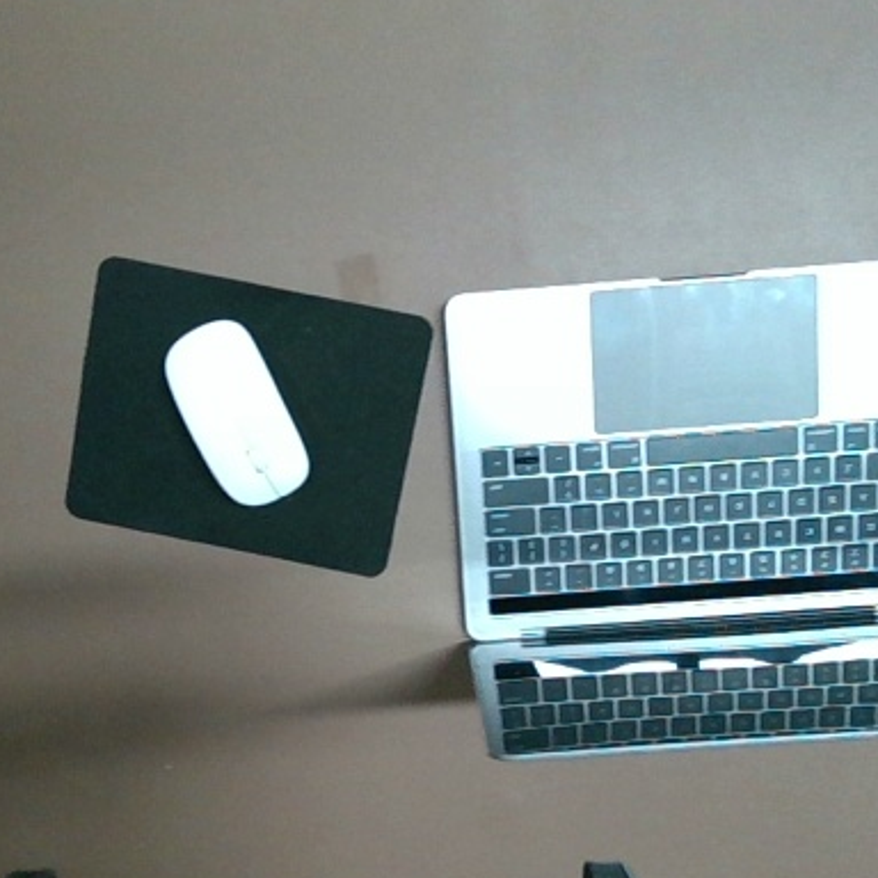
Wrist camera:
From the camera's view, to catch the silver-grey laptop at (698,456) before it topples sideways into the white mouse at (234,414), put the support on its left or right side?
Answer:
left
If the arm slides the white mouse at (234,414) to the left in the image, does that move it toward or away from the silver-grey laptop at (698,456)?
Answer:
away from
